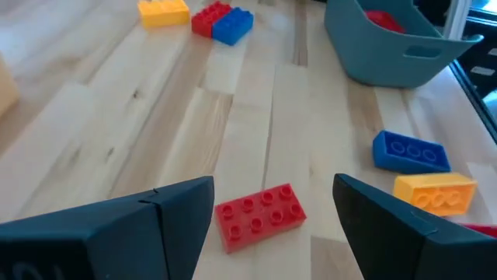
Calculate the distance from the red block @ (262, 214) to the blue block @ (406, 155). (Unit: centimetres)
15.7 cm
How long is the red block @ (262, 214) in reality (centimetres)?
6.3 cm
Estimate how far from the lens the red block @ (262, 214) is. (Unit: centimetres)
18.6 cm
